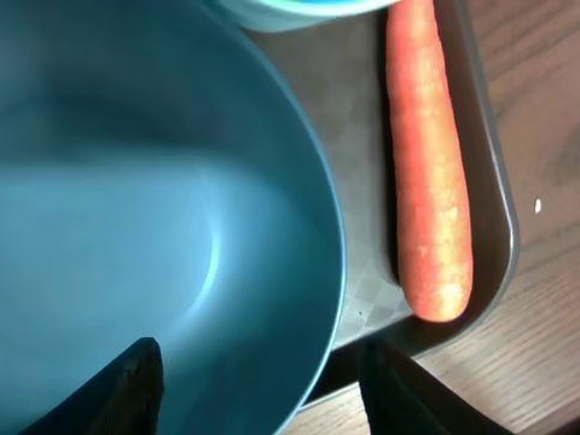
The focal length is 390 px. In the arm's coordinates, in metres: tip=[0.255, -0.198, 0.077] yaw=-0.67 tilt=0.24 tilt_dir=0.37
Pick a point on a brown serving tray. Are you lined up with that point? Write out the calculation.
Brown serving tray: pixel (326, 56)
Going straight down, the gripper lands at: (237, 254)
Offset right in the image ≈ 0.036 m
Offset up in the image ≈ 0.081 m
Image right, in the arm's axes = (cos(yaw), sin(yaw)) = (cos(-0.67), sin(-0.67)) = (0.784, -0.621)
Image up, in the arm's axes = (-sin(yaw), cos(yaw)) = (0.621, 0.784)
Move = offset right · image right + offset up · image up = 0.036 · (0.784, -0.621) + 0.081 · (0.621, 0.784) = (0.079, 0.041) m
Target = tip + move = (0.255, -0.198) + (0.079, 0.041) = (0.334, -0.157) m
Length of the move = √(0.079² + 0.041²) = 0.089 m
Lined up (within 0.02 m)? 0.089 ≥ 0.02, so no
